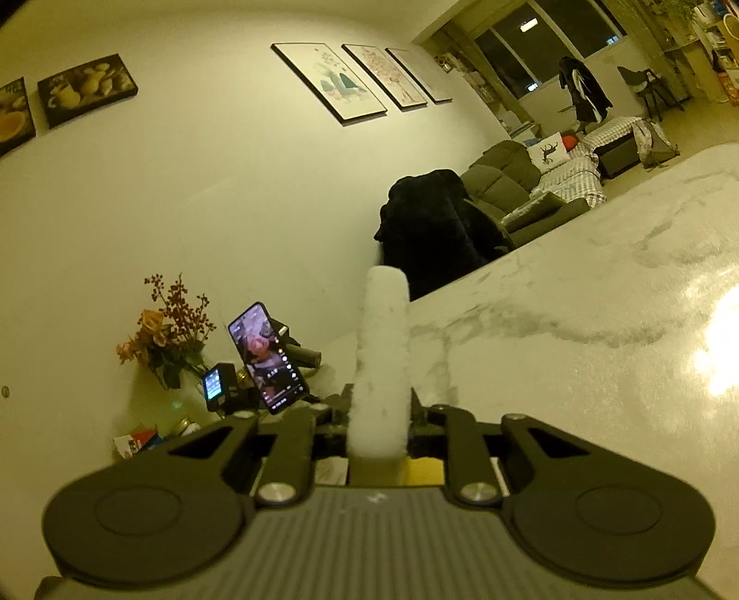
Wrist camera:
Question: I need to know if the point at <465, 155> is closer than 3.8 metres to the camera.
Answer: yes

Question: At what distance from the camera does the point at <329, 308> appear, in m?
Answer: 1.23

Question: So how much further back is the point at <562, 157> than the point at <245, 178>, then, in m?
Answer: 1.30

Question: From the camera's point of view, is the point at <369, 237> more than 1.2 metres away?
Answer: yes

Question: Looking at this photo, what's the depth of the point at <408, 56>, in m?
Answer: 2.59

